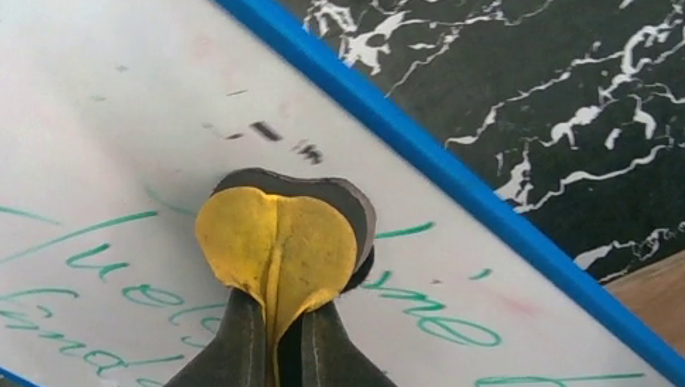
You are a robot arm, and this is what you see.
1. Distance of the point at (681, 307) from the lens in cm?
33.1
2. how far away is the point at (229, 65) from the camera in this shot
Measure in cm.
11.8
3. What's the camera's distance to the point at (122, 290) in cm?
17.8
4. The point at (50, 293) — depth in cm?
18.5
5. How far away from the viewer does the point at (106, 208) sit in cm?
15.3
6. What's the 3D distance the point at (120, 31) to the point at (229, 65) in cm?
2.2
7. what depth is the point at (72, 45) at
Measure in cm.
11.9
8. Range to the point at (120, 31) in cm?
11.5
